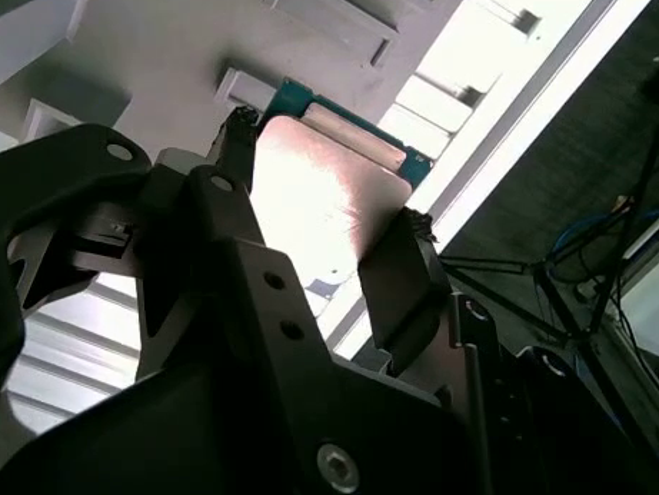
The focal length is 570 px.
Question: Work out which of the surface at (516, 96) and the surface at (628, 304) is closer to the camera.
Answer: the surface at (516, 96)

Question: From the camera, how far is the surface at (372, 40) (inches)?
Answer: 9.5 in

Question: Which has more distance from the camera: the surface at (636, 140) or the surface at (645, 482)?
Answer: the surface at (636, 140)

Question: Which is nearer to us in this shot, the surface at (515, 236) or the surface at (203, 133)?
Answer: the surface at (203, 133)

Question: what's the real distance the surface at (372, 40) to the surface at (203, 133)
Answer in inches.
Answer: 3.6 in

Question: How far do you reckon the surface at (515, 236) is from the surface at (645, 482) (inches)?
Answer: 51.2 in

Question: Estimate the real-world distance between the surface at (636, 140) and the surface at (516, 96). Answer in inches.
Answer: 43.0 in

